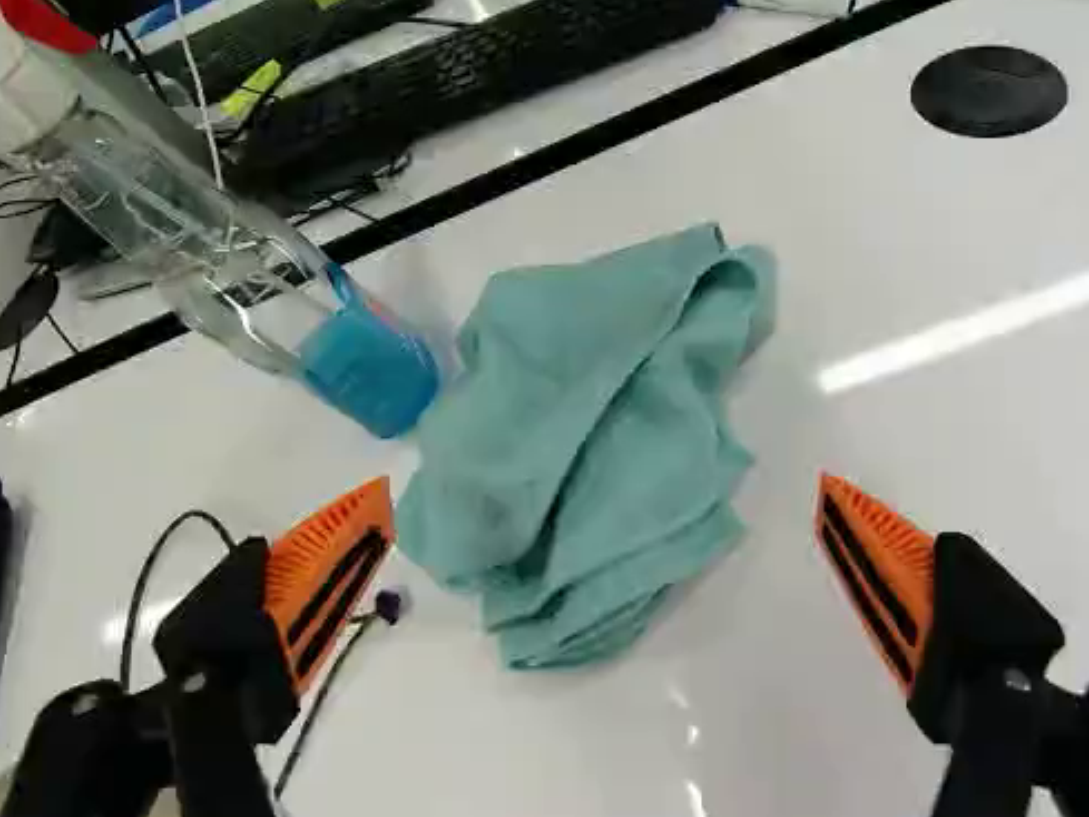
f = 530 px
- What's the actual width across the towel? In cm, please. Just the number.
= 17.2
- Can you tell how far the towel is from the camera? In cm, please. Just the number.
= 24.7
- Would you say the keyboard located at 540,45 or the round black disc located at 974,90 is farther from the camera?
= keyboard
